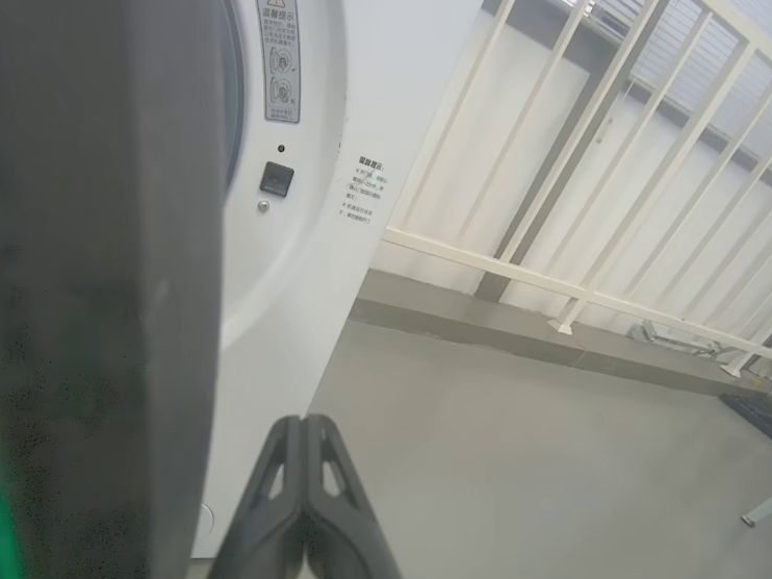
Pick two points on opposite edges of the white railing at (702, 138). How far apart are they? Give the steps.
Physical size ≈ 81.3 cm
Edge pixels: (614, 311), (760, 27)
Apparent size = √((760 - 614)² + (311 - 27)²) = 319 px
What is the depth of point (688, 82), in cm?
117.8
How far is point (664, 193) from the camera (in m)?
1.397
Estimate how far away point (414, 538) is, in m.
0.776
